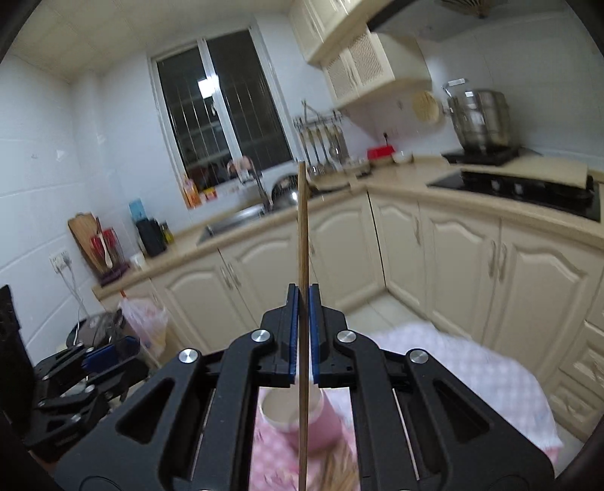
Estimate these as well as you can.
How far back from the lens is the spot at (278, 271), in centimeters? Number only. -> 122.5
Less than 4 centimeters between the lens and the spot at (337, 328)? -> no
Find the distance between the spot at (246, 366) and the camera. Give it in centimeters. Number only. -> 6.3
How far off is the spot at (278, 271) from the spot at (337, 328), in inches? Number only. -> 45.7
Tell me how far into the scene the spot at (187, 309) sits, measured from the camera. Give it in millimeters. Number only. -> 1121
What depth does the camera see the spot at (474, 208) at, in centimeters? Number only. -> 61.6
